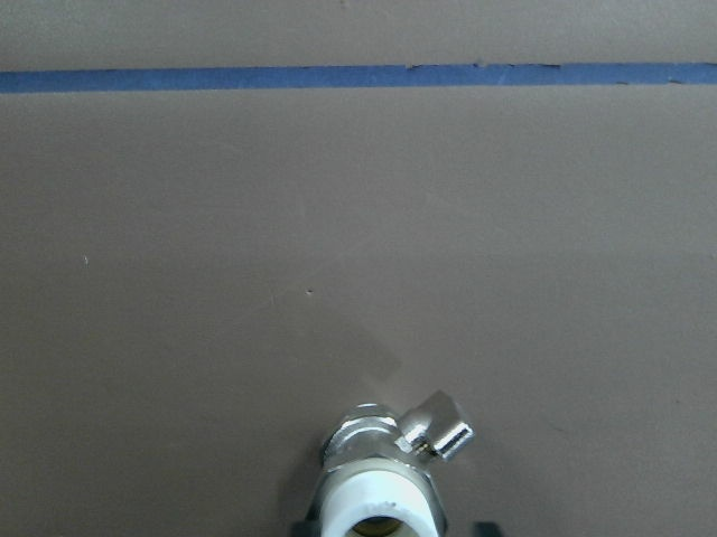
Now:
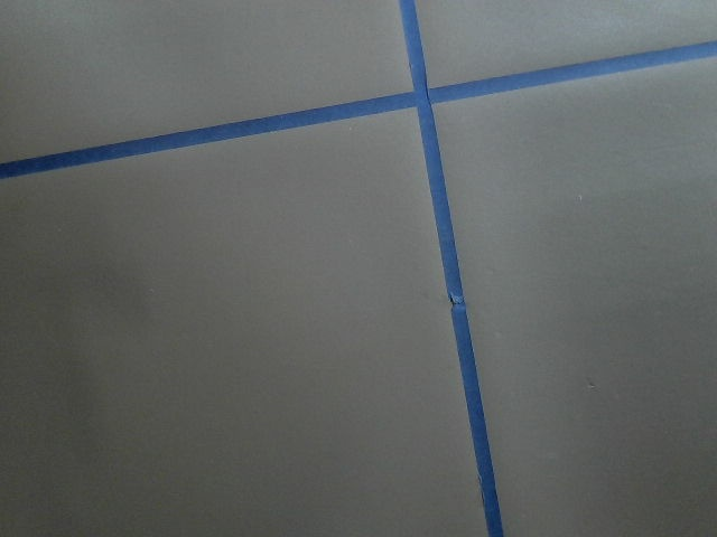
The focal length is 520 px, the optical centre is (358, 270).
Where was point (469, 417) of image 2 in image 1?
out of view
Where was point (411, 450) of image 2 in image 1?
out of view
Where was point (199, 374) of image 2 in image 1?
out of view
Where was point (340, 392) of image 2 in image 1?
out of view
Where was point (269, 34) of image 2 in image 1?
out of view
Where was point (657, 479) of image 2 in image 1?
out of view
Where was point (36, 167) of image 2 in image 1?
out of view
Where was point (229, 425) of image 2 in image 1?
out of view
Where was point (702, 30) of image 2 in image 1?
[308, 48]
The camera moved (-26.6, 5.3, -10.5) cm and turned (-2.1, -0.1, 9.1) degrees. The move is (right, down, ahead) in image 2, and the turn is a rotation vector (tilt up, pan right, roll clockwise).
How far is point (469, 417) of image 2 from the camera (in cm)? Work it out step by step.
Match in image 1: out of view, so can't triangulate
Depth ≈ 34.8 cm
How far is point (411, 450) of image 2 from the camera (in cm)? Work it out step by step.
Match in image 1: out of view, so can't triangulate
Depth ≈ 34.9 cm
